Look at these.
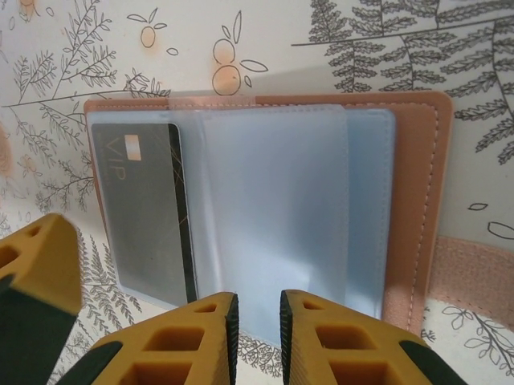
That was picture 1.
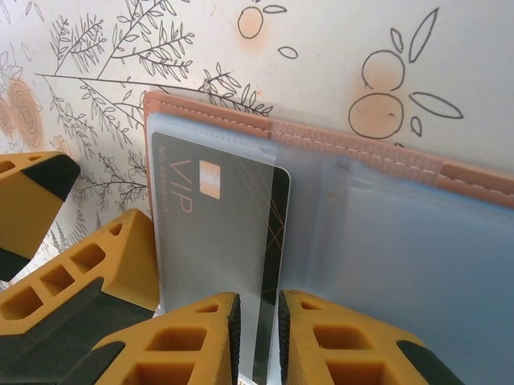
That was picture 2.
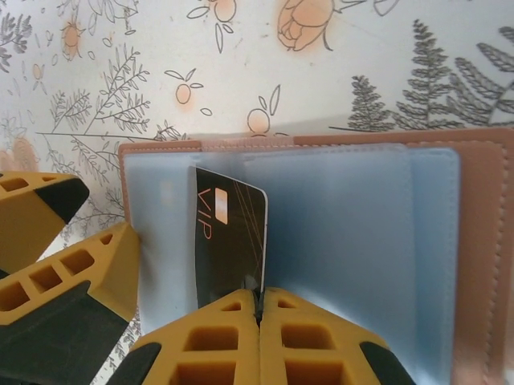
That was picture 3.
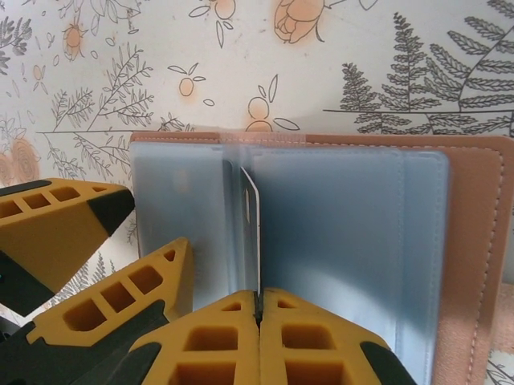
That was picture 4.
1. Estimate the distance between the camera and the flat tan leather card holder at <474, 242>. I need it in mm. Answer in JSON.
{"value_mm": 91}
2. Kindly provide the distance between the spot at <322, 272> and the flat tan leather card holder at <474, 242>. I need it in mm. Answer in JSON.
{"value_mm": 48}
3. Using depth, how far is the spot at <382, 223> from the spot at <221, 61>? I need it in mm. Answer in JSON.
{"value_mm": 89}
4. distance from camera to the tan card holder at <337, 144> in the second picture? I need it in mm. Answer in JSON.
{"value_mm": 81}
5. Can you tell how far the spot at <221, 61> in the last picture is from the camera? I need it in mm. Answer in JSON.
{"value_mm": 129}
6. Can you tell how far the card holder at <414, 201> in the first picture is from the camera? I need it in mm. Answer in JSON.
{"value_mm": 94}
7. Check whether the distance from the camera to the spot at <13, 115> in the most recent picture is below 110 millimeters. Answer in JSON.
{"value": false}
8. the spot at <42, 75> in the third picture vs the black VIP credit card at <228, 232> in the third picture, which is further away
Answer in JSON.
{"value": "spot at <42, 75> in the third picture"}
